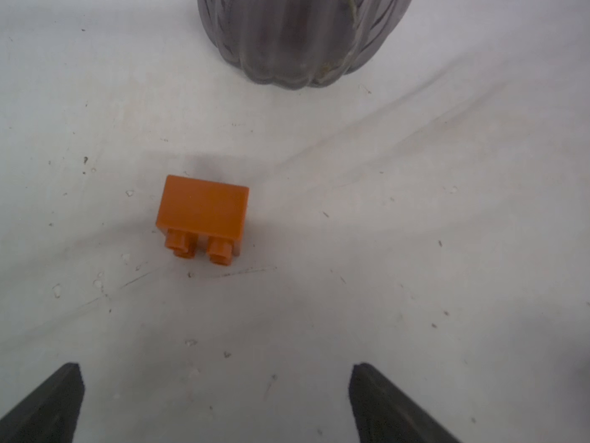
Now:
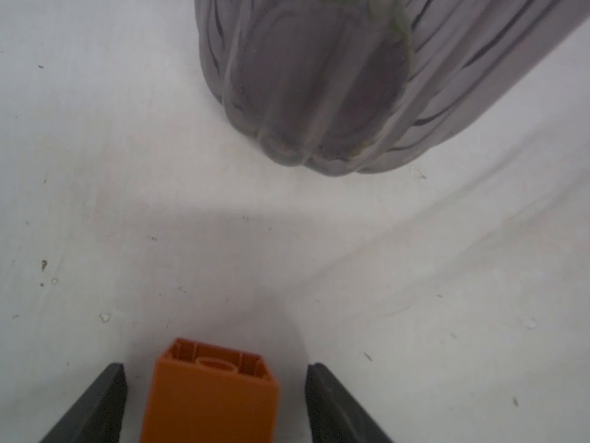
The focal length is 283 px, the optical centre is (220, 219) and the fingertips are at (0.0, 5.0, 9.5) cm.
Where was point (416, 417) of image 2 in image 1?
[362, 254]
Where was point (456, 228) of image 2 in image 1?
[395, 126]
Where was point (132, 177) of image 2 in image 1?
[149, 100]
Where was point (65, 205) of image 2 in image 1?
[101, 120]
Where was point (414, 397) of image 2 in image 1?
[361, 241]
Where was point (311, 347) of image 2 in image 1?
[283, 209]
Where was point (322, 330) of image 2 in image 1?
[291, 197]
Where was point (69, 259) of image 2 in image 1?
[103, 155]
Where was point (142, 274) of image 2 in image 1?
[157, 164]
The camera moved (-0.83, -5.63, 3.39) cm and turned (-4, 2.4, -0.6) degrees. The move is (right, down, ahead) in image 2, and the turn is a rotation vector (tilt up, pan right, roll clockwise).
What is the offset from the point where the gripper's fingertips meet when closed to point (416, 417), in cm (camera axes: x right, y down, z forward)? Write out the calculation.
In image 1: (362, 254)
Lens distortion: small
Corrected for the turn = (362, 254) rotated by (4, -2.4, 0.6) degrees = (346, 235)
Parallax in y = 235 - 417 = -182 px
Pixels from centre = 235 - 219 = 16 px
Depth = (focal length * move down - pixels from centre * move ahead) / parallax = (283 * (-5.63) - 16 * 3.39) / (-182) = (-1593.29 - 54.24) / (-182) = -1647.53 / (-182) = 9.1 cm
Right of the camera ≈ 6.4 cm
Down from the camera ≈ 6.0 cm
From the fingertips = (right, down, depth) - fingertips = (6.4, 6.0, 9.1) - (0.0, 5.0, 9.5) = (6.4, 1.0, -0.4) cm
Would closing now pinch that exact spot? no
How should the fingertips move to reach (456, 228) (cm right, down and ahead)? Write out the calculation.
In image 1: (395, 126)
Lens distortion: small
Corrected for the turn = (395, 126) rotated by (4, -2.4, 0.6) degrees = (384, 108)
Parallax in y = 108 - 228 = -120 px
Pixels from centre = 108 - 219 = -111 px
Depth = (focal length * move down - pixels from centre * move ahead) / parallax = (283 * (-5.63) - (-111) * 3.39) / (-120) = (-1593.29 - (-376.29)) / (-120) = -1217 / (-120) = 10.1 cm
Right of the camera = (x - centre x) * depth / focal length = (456 - 220) * 10.1 / 283 = 8.4 cm
Down from the camera = (y - centre y) * depth / focal length = (228 - 219) * 10.1 / 283 = 0.3 cm
From the fingertips = (right, down, depth) - fingertips = (8.4, 0.3, 10.1) - (0.0, 5.0, 9.5) = (8.4, -4.7, 0.6) cm
Would closing now pinch that exact spot? no
